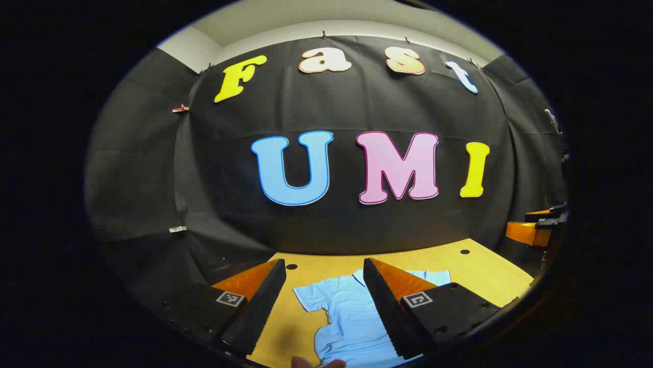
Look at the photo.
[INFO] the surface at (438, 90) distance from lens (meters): 0.478
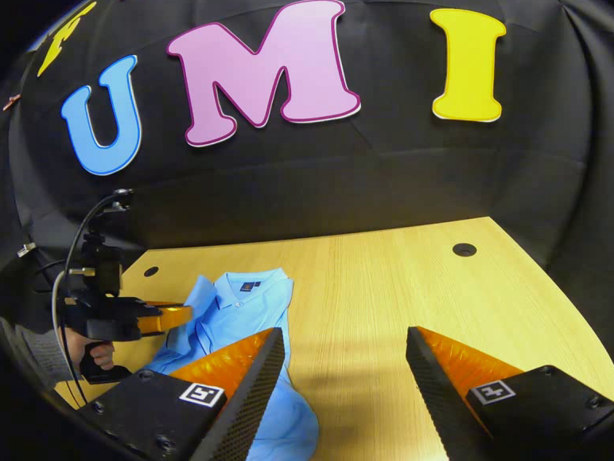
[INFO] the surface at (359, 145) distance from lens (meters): 0.474
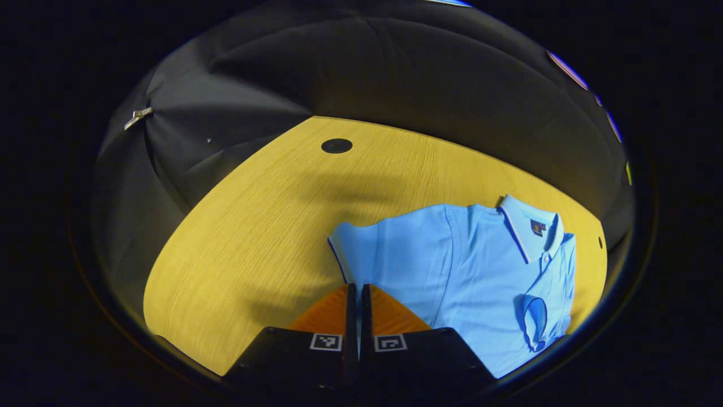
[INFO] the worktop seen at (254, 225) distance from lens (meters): 0.182
